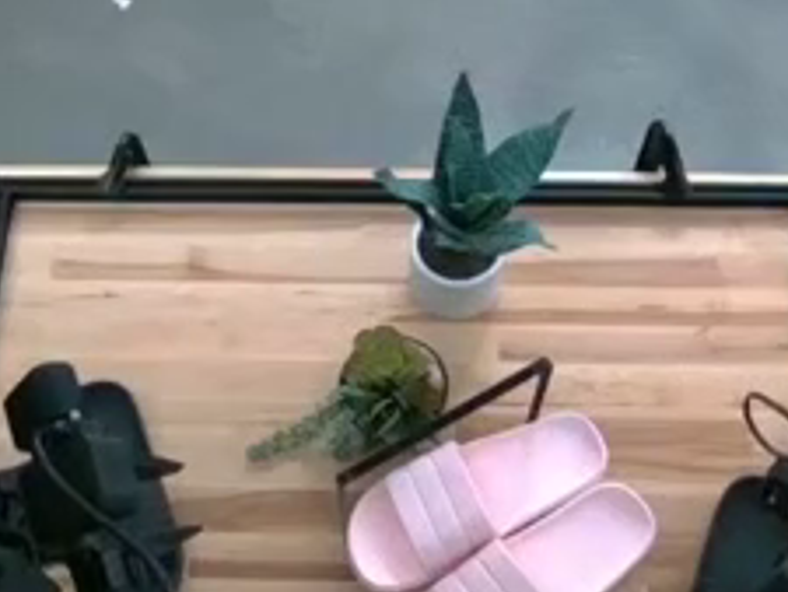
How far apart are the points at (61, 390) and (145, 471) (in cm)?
8.2
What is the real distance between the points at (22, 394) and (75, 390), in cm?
3.4
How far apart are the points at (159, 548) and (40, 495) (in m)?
0.098
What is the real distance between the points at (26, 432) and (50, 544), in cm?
9.2
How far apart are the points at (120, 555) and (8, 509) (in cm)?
7.6
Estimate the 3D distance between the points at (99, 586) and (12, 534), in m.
0.072
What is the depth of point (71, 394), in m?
0.697
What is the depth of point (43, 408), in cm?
68.8
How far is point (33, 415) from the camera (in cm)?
69.4
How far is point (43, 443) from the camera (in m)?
0.635
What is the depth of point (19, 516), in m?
0.640
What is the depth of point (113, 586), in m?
0.663
